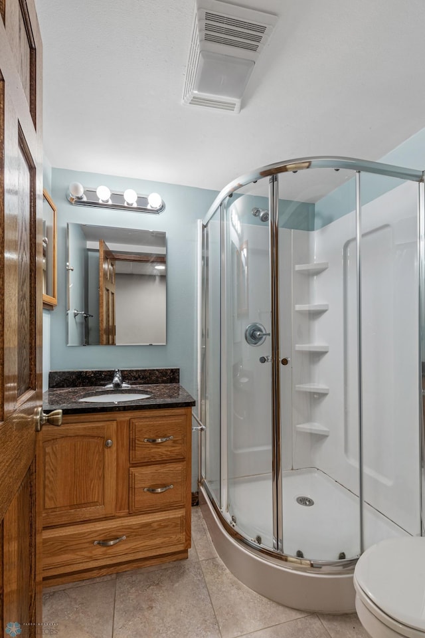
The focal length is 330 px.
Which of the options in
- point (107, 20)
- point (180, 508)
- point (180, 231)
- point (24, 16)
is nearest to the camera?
point (24, 16)

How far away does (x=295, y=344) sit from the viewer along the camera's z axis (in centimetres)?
178

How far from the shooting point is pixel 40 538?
88 cm

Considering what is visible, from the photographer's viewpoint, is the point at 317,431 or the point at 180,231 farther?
the point at 180,231

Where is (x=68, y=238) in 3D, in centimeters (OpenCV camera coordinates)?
(-96, -54, 220)

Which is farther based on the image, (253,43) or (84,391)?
(84,391)

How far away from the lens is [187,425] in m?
1.74

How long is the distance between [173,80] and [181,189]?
1004 millimetres

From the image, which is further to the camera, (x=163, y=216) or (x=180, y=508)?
(x=163, y=216)

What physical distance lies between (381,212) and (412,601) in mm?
1709

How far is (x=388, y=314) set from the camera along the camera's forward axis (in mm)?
1815

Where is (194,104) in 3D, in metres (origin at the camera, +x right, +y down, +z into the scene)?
(-0.09, -1.01, 1.54)

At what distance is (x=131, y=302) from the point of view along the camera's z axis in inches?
90.5

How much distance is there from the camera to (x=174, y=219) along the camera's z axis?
2414 millimetres

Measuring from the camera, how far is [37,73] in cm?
84

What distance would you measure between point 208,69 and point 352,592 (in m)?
2.27

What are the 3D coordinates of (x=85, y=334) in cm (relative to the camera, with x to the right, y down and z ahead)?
(-86, 11, 221)

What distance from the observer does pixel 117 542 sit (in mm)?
1610

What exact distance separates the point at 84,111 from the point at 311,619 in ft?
8.42

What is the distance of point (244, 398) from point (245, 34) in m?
1.65

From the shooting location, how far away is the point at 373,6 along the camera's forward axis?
1109mm

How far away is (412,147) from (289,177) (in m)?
0.83

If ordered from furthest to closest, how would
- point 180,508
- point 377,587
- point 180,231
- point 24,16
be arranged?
point 180,231 → point 180,508 → point 377,587 → point 24,16
